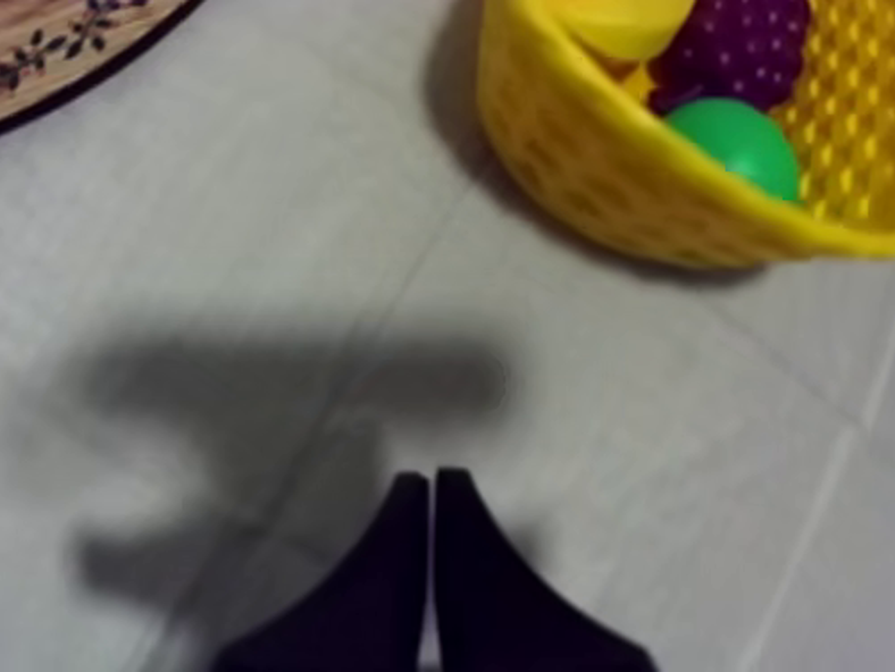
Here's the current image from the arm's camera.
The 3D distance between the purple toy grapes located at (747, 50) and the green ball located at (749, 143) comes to 6.7 cm.
